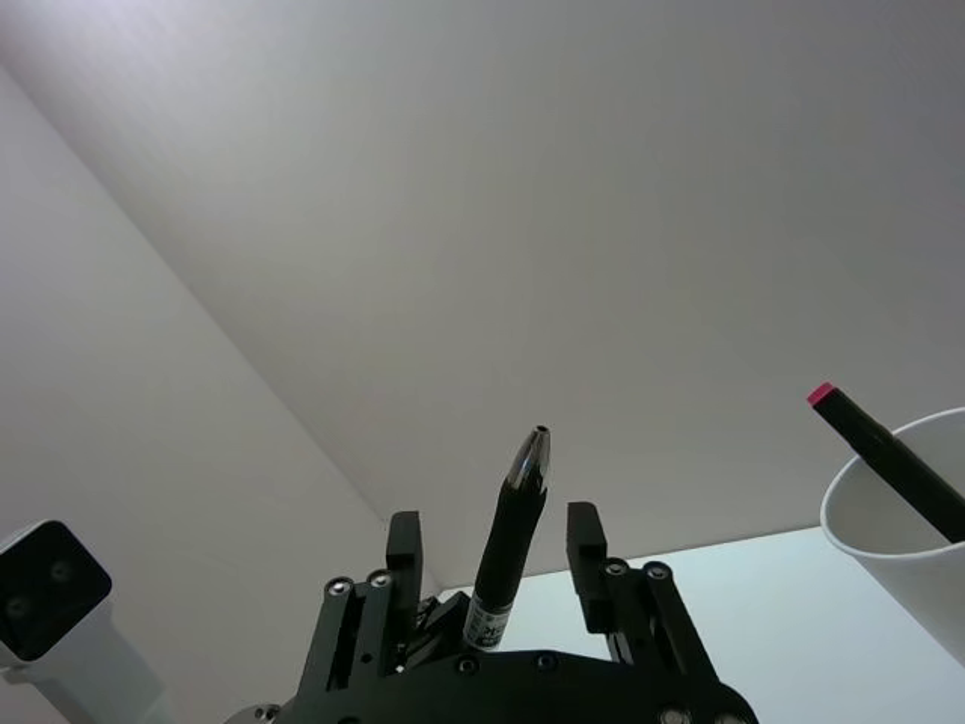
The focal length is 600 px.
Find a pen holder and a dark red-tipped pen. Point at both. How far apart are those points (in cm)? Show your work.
Pen holder: at (866, 519), depth ≈ 25.6 cm
Dark red-tipped pen: at (940, 504), depth ≈ 24.2 cm
Offset in the image plane ≈ 2.4 cm
Depth offset = 25.6 - 24.2 = 1.4 cm
Total distance = sqrt(offset in the image plane^2 + depth offset^2) = sqrt(2.4^2 + 1.4^2) = 2.8 cm
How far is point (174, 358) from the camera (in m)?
0.800
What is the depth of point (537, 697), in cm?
10.2
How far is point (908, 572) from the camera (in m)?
0.207
